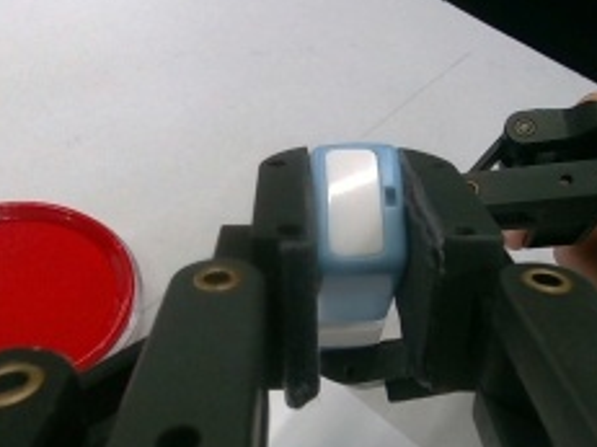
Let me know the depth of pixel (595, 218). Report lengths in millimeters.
143 mm.
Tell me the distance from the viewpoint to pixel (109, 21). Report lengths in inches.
12.7 in.
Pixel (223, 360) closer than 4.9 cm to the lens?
No.
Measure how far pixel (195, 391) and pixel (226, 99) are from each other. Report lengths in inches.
10.2 in.
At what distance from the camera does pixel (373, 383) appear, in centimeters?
13.6 cm.
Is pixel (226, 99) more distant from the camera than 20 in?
No.
